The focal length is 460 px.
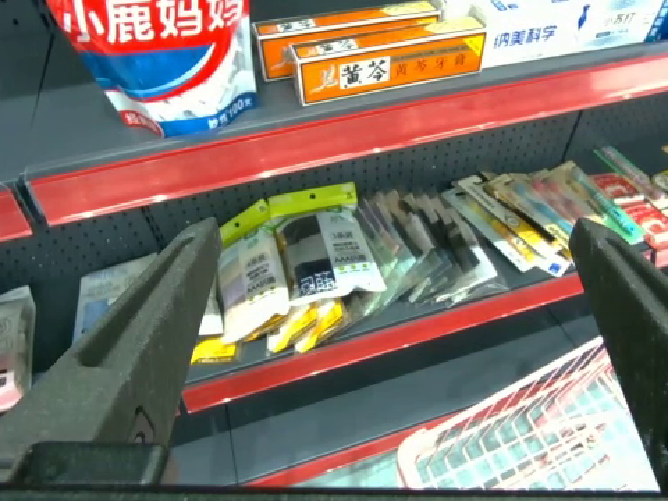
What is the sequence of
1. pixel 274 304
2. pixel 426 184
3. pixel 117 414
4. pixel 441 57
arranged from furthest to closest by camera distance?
1. pixel 426 184
2. pixel 274 304
3. pixel 441 57
4. pixel 117 414

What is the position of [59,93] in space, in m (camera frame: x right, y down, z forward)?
(-0.264, -0.151, 0.459)

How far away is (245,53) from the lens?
37.4cm

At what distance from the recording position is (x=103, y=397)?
76 millimetres

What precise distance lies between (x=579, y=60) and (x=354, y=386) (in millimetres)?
791

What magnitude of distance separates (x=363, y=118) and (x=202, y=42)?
0.143 m

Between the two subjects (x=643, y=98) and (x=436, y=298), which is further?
(x=643, y=98)

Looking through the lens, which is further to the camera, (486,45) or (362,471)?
(362,471)

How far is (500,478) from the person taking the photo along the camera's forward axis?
924 mm

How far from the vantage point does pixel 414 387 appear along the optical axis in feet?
3.378

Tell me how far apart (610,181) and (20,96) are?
3.158 feet

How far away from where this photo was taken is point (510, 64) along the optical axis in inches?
17.77

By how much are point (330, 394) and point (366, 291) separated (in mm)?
443

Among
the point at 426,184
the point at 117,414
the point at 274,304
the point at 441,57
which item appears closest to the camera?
the point at 117,414

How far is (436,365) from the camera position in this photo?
105.4 cm

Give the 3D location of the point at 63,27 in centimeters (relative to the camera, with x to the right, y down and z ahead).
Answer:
(-19.2, -15.9, 33.9)

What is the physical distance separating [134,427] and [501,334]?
3.622 ft

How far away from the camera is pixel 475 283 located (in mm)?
732

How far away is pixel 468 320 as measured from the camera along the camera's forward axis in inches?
28.92

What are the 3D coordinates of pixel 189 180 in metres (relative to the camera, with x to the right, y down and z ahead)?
(-0.120, -0.059, 0.396)

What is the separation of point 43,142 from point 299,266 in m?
0.364

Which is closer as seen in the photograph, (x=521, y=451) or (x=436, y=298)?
(x=436, y=298)

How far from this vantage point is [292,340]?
69.1 cm
